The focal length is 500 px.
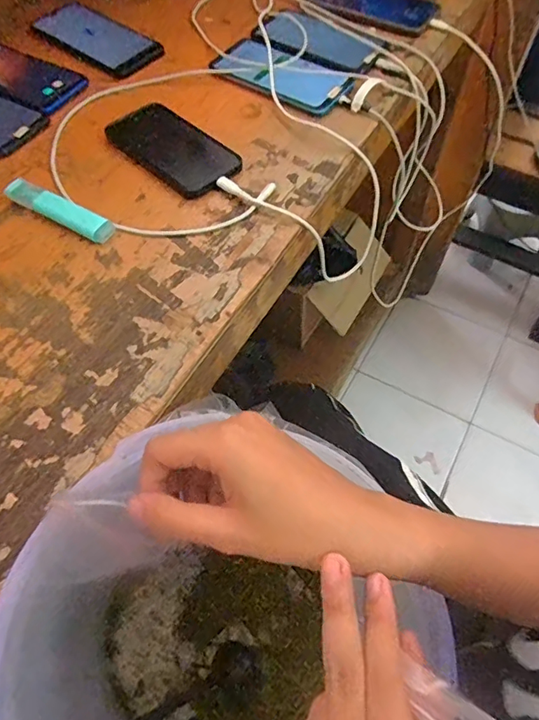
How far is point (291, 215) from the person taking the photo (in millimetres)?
462

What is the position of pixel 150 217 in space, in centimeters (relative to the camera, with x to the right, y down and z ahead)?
(-11.2, -13.3, 47.0)

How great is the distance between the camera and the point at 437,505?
51.3 cm

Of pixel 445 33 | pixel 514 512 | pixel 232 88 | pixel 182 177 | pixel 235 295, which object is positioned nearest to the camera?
pixel 235 295

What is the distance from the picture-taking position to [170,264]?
1.440 ft

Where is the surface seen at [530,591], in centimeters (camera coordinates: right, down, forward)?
(13.9, 12.3, 26.6)

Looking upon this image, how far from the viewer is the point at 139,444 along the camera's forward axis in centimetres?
31.4

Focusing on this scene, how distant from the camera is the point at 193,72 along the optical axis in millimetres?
578

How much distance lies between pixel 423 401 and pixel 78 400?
1.022 meters

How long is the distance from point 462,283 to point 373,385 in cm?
44.9

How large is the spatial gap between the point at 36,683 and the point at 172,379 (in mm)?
207

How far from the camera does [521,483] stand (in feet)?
3.820

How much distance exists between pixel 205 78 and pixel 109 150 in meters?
0.150

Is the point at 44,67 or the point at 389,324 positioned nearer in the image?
the point at 44,67

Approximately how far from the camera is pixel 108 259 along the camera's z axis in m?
0.444

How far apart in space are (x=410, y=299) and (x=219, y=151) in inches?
38.68

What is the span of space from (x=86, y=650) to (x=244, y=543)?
31.1 centimetres

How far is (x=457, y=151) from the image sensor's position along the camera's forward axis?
99.0cm

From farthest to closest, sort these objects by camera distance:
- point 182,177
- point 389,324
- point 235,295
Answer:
point 389,324
point 182,177
point 235,295

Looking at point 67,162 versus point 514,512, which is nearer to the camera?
point 67,162

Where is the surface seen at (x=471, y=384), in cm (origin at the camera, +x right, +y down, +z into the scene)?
(52.4, 6.4, 129.6)

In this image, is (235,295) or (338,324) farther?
(338,324)

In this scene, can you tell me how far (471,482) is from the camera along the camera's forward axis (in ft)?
3.814
